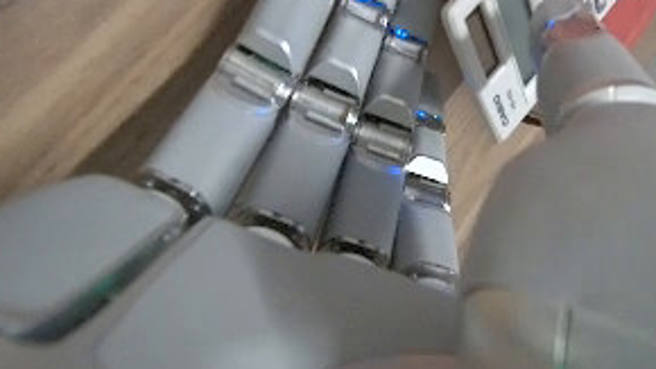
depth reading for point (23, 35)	126 millimeters
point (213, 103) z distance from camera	100 millimeters
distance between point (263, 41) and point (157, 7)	45 millimeters
